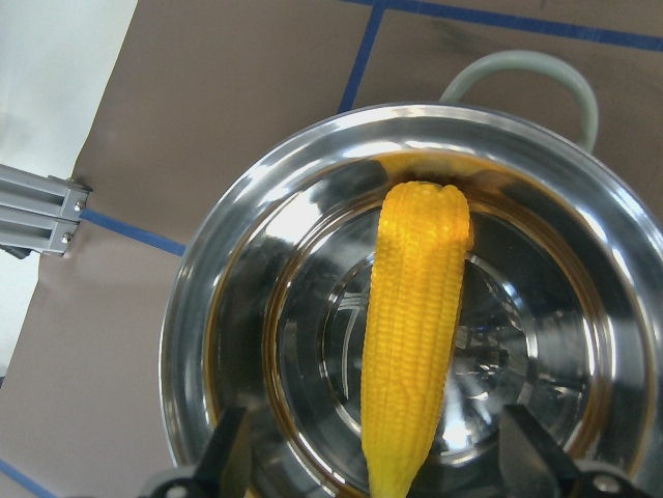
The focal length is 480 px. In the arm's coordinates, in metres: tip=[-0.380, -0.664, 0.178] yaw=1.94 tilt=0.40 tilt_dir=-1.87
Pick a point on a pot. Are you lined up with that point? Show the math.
Pot: at (560, 324)
Spot straight below the gripper: (411, 388)
Gap right in the image ≈ 0.073 m
Gap up in the image ≈ 0.030 m
Image right, in the arm's axes = (cos(yaw), sin(yaw)) = (cos(1.94), sin(1.94)) = (-0.361, 0.933)
Image up, in the arm's axes = (-sin(yaw), cos(yaw)) = (-0.933, -0.361)
Move = gap right · image right + gap up · image up = 0.073 · (-0.361, 0.933) + 0.030 · (-0.933, -0.361) = (-0.054, 0.057) m
Goal = tip + move = (-0.380, -0.664) + (-0.054, 0.057) = (-0.434, -0.607) m
Length of the move = √((-0.054)² + 0.057²) = 0.079 m
Lined up (within 0.02 m)? 0.079 ≥ 0.02, so no
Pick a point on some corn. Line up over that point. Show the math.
Corn: at (425, 232)
Spot straight below the gripper: (411, 388)
Gap right in the image ≈ 0.009 m
Gap up in the image ≈ 0.076 m
Image right, in the arm's axes = (cos(yaw), sin(yaw)) = (cos(1.94), sin(1.94)) = (-0.361, 0.933)
Image up, in the arm's axes = (-sin(yaw), cos(yaw)) = (-0.933, -0.361)
Move = gap right · image right + gap up · image up = 0.009 · (-0.361, 0.933) + 0.076 · (-0.933, -0.361) = (-0.074, -0.019) m
Goal = tip + move = (-0.380, -0.664) + (-0.074, -0.019) = (-0.454, -0.683) m
Length of the move = √((-0.074)² + (-0.019)²) = 0.076 m
Lined up before moving (within 0.02 m)? 0.076 ≥ 0.02, so no
